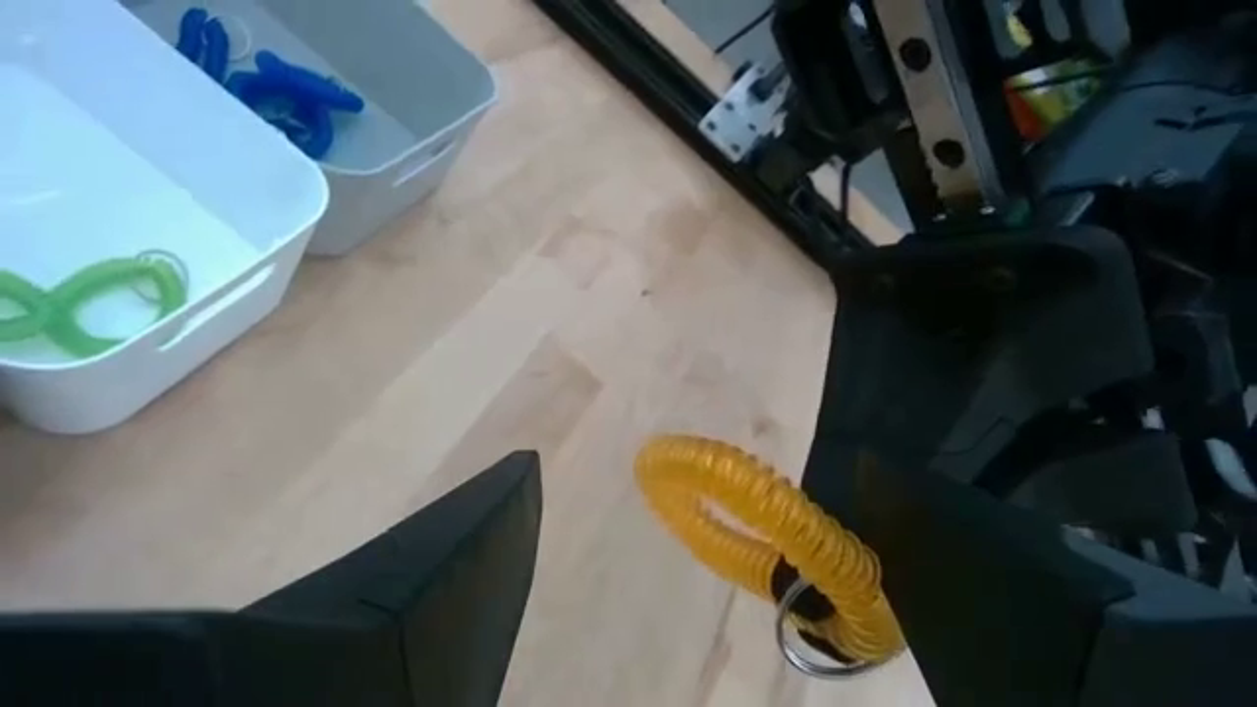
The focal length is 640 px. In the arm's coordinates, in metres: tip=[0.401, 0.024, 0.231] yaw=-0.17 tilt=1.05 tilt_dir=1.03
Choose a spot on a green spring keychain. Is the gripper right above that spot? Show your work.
Green spring keychain: pixel (50, 307)
Going straight down, the gripper lands at: (692, 471)
Gap right in the image: about -0.161 m
Gap up in the image: about 0.121 m
Image right, in the arm's axes = (cos(yaw), sin(yaw)) = (cos(-0.17), sin(-0.17)) = (0.986, -0.169)
Image up, in the arm's axes = (-sin(yaw), cos(yaw)) = (0.169, 0.986)
Move = gap right * image right + gap up * image up = -0.161 * (0.986, -0.169) + 0.121 * (0.169, 0.986) = (-0.138, 0.147) m
Goal = tip + move = (0.401, 0.024) + (-0.138, 0.147) = (0.263, 0.171) m
Distance to move = sqrt((-0.138)^2 + 0.147^2) = 0.202 m
Lined up (within 0.02 m)? 0.202 >= 0.02, so no
